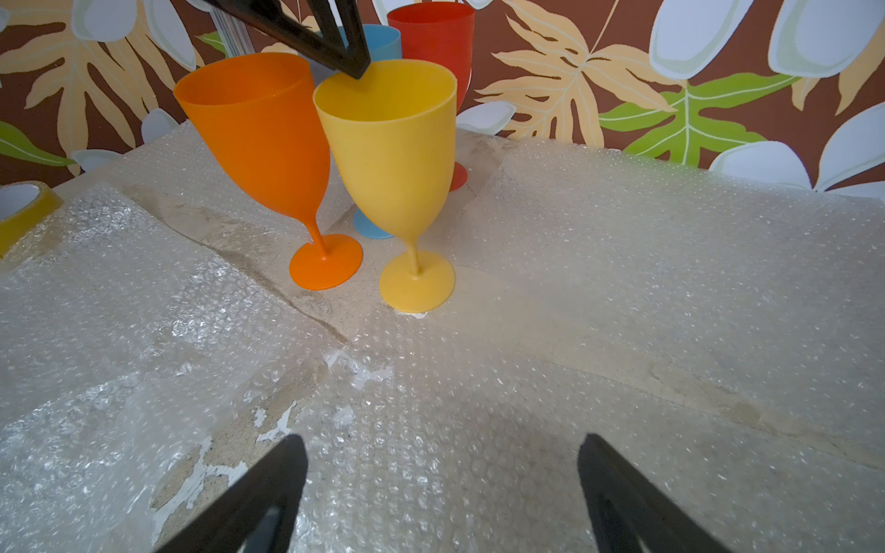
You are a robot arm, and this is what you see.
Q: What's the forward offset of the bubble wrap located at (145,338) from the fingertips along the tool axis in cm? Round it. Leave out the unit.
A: 16
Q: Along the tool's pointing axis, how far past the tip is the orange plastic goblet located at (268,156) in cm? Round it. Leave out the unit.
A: 15
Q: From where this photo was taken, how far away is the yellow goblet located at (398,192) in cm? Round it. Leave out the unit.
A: 18
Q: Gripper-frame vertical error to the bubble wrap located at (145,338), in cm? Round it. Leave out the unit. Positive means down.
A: 8
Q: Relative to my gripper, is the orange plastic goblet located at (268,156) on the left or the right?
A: left
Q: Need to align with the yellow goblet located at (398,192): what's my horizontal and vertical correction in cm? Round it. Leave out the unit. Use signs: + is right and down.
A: (-3, -5)
